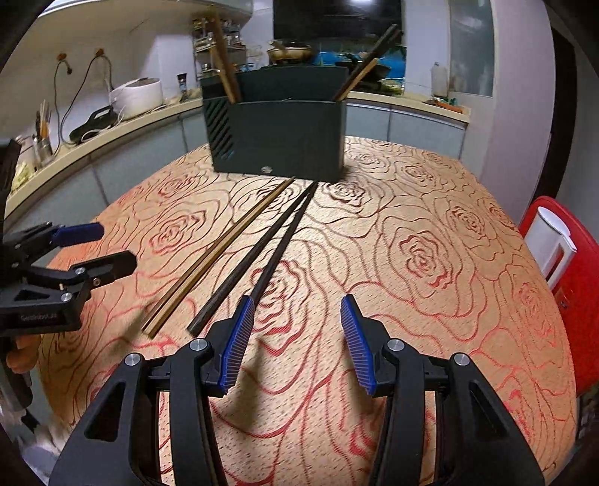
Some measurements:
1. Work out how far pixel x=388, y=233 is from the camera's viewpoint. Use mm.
Maybe 224 mm.
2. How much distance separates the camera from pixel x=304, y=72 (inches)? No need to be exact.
Approximately 10 in.
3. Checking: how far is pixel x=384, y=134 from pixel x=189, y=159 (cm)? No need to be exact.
Close to 91 cm.
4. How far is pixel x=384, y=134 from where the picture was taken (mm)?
I'd say 959 mm.
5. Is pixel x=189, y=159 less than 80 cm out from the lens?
yes
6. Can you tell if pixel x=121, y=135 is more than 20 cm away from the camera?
yes
